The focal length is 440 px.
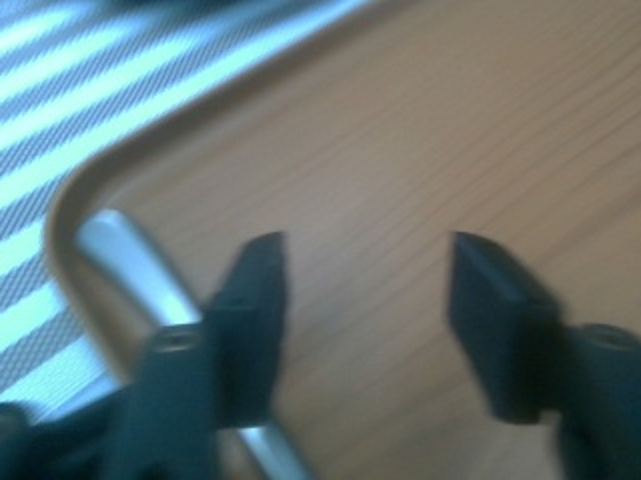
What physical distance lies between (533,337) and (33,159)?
0.553 feet

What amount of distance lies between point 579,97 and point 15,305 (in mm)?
225

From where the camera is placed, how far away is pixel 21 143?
0.16 m

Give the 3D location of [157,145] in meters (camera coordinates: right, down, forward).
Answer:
(-0.057, -0.034, 0.153)

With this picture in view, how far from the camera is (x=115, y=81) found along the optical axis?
0.563 feet

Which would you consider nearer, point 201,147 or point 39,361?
point 39,361

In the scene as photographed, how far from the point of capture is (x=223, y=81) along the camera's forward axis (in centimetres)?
16.0

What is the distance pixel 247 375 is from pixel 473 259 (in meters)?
0.05

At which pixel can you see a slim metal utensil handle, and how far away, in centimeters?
(137, 265), 13.7 centimeters

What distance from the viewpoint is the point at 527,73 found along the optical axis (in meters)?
0.18

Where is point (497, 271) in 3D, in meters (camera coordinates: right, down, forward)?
(0.034, 0.006, 0.083)

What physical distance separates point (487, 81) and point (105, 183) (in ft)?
0.51

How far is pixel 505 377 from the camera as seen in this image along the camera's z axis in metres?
0.07

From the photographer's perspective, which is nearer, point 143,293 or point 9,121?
point 143,293

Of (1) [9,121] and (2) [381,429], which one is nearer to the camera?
(2) [381,429]

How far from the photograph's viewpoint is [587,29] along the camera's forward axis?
0.645 feet

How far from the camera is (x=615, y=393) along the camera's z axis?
0.06m

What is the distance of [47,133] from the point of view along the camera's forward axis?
0.526 feet
